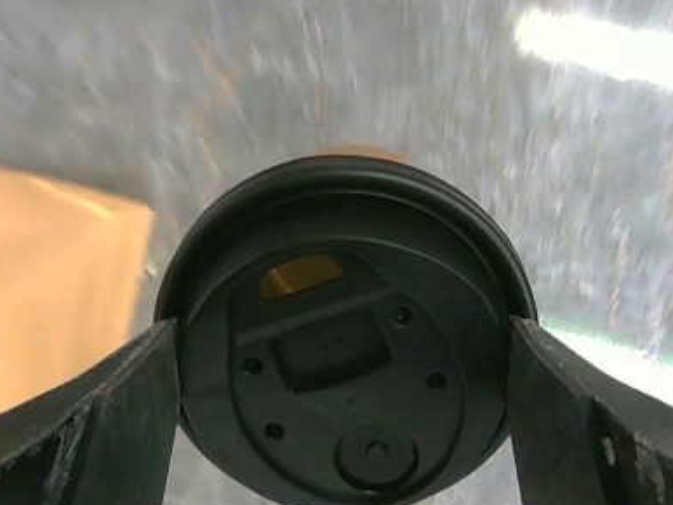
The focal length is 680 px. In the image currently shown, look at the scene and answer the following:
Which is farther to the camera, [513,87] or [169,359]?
[513,87]

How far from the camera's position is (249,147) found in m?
0.370

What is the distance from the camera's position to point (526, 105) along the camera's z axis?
1.138 feet

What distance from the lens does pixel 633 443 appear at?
0.083 metres

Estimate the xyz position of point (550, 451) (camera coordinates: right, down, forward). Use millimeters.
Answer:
(36, 34, 114)

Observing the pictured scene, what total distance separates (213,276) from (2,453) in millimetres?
68

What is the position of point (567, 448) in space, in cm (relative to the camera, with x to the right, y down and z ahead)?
(3.6, 3.1, 10.6)

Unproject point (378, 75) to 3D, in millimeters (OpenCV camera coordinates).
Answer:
(22, -92, 356)

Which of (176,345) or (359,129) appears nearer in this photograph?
(176,345)

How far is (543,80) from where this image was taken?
1.130 ft

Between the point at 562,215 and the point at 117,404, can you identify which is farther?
the point at 562,215

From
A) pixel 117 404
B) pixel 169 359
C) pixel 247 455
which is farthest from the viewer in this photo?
pixel 247 455

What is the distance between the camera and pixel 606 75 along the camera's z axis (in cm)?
34.0

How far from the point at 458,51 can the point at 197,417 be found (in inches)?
10.10

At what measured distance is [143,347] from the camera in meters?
0.126

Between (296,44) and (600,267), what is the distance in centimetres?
19.7

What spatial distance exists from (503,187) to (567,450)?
261 mm

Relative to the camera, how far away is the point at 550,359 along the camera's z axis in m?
0.119

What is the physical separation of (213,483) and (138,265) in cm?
13.3

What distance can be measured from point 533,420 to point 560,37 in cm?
26.8

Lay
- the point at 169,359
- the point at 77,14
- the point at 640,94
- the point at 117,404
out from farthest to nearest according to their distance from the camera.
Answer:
the point at 77,14, the point at 640,94, the point at 169,359, the point at 117,404

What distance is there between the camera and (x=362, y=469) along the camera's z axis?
0.163 meters

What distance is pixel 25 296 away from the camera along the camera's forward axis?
265 millimetres
